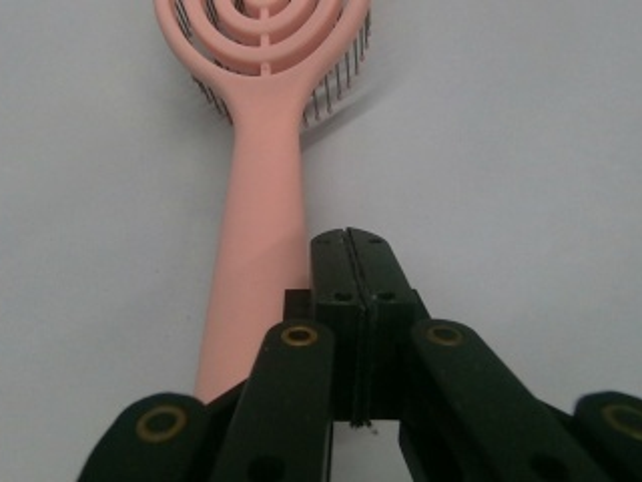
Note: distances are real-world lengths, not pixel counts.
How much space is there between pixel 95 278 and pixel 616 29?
218 mm

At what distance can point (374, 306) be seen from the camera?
7.2 centimetres

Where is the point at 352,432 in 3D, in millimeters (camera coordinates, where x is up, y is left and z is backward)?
(-50, -8, -113)

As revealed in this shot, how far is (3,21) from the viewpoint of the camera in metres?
0.175

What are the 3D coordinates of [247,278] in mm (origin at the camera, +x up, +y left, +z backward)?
(-8, 16, -94)

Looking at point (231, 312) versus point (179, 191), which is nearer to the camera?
point (231, 312)

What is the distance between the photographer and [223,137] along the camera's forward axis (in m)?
0.156

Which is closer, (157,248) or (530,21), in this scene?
(157,248)

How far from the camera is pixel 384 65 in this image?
170 millimetres

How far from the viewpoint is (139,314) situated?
5.16 inches

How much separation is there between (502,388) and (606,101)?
0.154m

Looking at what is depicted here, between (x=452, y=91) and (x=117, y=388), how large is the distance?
15.3cm

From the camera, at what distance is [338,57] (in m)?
0.134

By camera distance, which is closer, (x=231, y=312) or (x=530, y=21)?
(x=231, y=312)

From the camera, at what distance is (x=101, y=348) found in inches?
4.99

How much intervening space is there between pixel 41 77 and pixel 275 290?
144mm

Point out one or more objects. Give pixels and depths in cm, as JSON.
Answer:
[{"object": "pink hairbrush", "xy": [261, 211], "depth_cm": 10.2}]

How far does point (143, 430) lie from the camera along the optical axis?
0.051 m
